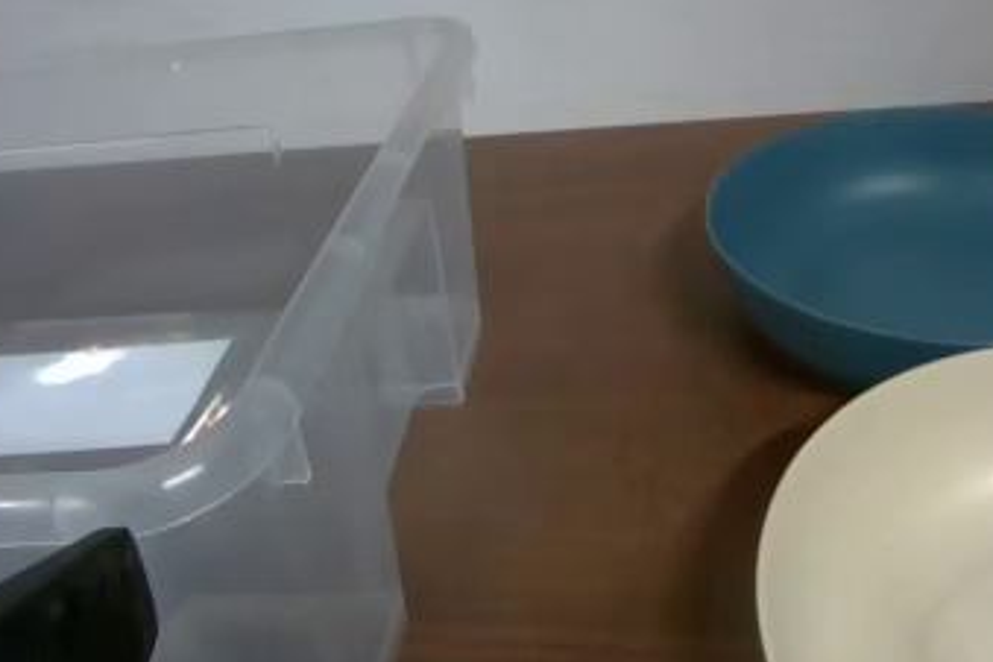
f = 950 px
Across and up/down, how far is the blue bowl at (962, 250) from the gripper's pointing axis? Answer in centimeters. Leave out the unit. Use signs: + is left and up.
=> (-16.9, -12.6)
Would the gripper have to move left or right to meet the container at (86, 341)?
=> left
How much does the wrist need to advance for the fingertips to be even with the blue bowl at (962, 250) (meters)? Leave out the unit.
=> 0.339
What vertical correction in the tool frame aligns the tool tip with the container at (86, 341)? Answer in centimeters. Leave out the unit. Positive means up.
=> -16.7
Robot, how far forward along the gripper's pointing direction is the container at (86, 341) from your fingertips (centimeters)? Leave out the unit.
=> 31.9
